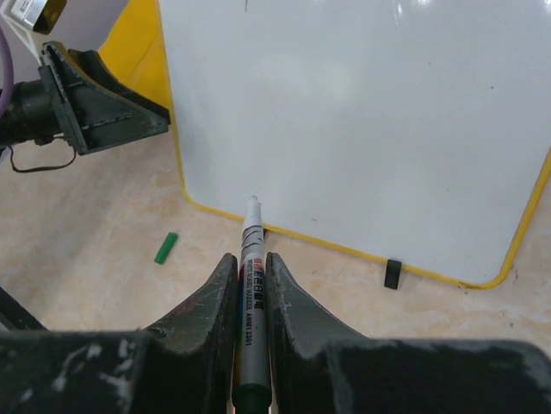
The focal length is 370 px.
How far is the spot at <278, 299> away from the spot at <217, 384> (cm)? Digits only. 3.1
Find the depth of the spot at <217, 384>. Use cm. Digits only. 6.8
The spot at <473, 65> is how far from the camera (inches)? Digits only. 10.1
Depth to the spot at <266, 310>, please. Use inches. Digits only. 4.4
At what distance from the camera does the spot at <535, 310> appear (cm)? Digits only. 34.3
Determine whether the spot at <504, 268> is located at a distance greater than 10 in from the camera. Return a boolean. true
